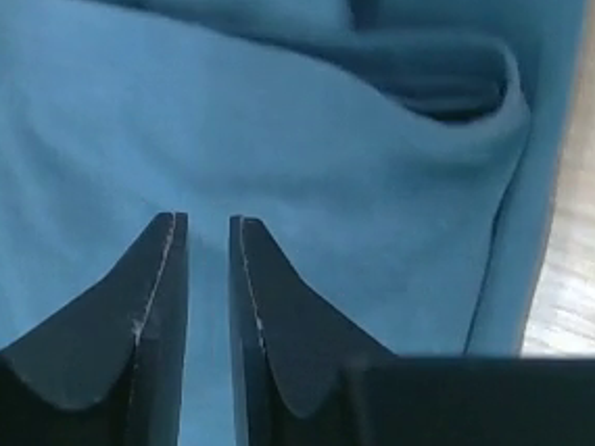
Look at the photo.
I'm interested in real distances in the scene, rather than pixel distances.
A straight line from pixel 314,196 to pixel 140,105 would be 0.058 meters long.
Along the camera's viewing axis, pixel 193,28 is 0.227 meters out.
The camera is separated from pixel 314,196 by 0.241 meters.
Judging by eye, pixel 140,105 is 0.240 meters from the camera.
